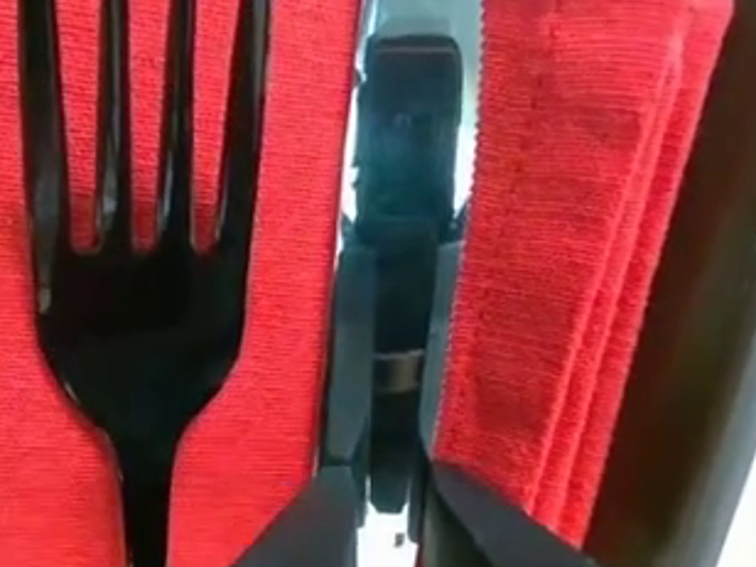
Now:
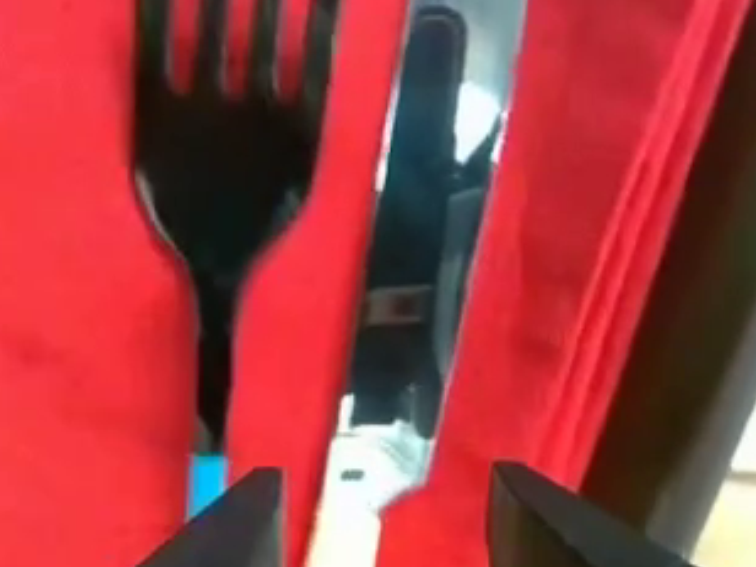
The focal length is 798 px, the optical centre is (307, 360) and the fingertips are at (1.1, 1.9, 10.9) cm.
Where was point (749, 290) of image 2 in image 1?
[710, 418]
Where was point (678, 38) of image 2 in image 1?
[626, 168]
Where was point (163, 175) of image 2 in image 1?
[74, 342]
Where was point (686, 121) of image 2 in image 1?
[638, 252]
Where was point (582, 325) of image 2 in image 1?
[544, 470]
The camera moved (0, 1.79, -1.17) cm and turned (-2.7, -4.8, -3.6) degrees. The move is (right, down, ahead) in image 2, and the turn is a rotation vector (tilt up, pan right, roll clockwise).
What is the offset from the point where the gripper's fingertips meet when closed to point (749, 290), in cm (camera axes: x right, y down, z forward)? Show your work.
In image 1: (710, 418)
Lens distortion: small
Corrected for the turn = (710, 418) rotated by (2.7, 4.8, 3.6) degrees = (793, 411)
Parallax in y = 411 - 290 = 121 px
Pixels from centre = 411 - 360 = 51 px
Depth = (focal length * move down - pixels from centre * move ahead) / parallax = (798 * 1.79 - 51 * (-1.17)) / 121 = (1428.42 - (-59.67)) / 121 = 1488.09 / 121 = 12.3 cm
Right of the camera = (x - centre x) * depth / focal length = (749 - 307) * 12.3 / 798 = 6.8 cm
Down from the camera = (y - centre y) * depth / focal length = (290 - 360) * 12.3 / 798 = -1.1 cm
Offset = (right, down, depth) - fingertips = (6.8, -1.1, 12.3) - (1.1, 1.9, 10.9) = (5.7, -3.0, 1.4) cm
If I closed now, would that point be between the fingertips? no
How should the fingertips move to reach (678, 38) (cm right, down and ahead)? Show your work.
In image 1: (626, 168)
Lens distortion: small
Corrected for the turn = (626, 168) rotated by (2.7, 4.8, 3.6) degrees = (724, 143)
Parallax in y = 143 - 38 = 105 px
Pixels from centre = 143 - 360 = -217 px
Depth = (focal length * move down - pixels from centre * move ahead) / parallax = (798 * 1.79 - (-217) * (-1.17)) / 105 = (1428.42 - 253.89) / 105 = 1174.53 / 105 = 11.2 cm
Right of the camera = (x - centre x) * depth / focal length = (678 - 307) * 11.2 / 798 = 5.2 cm
Down from the camera = (y - centre y) * depth / focal length = (38 - 360) * 11.2 / 798 = -4.5 cm
Offset = (right, down, depth) - fingertips = (5.2, -4.5, 11.2) - (1.1, 1.9, 10.9) = (4.1, -6.4, 0.3) cm
If I closed now, would that point be between the fingertips? no
